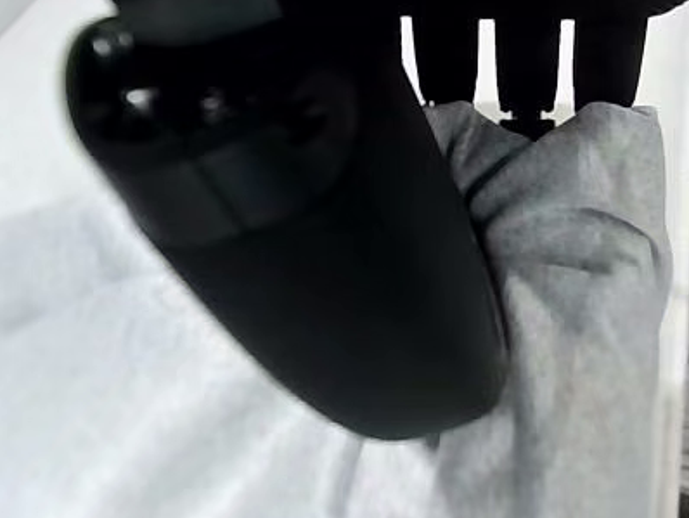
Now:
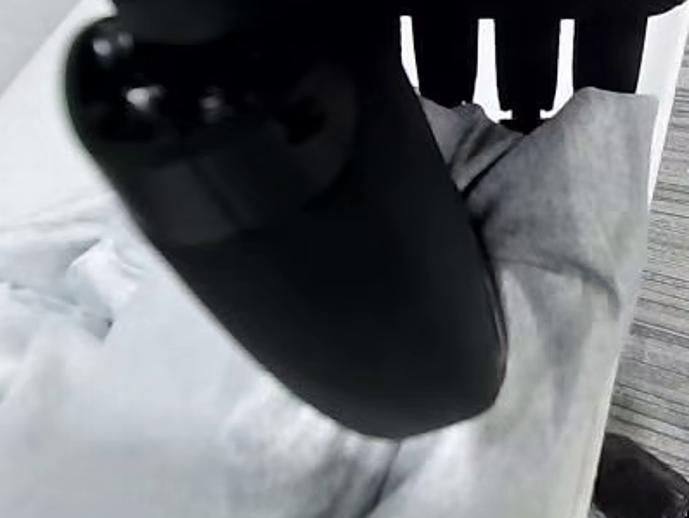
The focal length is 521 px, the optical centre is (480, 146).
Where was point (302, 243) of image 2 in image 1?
on the gripper
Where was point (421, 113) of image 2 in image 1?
on the gripper
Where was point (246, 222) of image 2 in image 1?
on the gripper
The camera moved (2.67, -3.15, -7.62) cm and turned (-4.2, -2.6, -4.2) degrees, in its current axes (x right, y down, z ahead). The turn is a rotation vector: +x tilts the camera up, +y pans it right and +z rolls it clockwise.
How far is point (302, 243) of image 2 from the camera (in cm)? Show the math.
In image 1: it moves with the camera, so can't triangulate
Depth ≈ 6.6 cm
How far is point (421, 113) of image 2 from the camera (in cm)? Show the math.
In image 1: it moves with the camera, so can't triangulate
Depth ≈ 7.3 cm
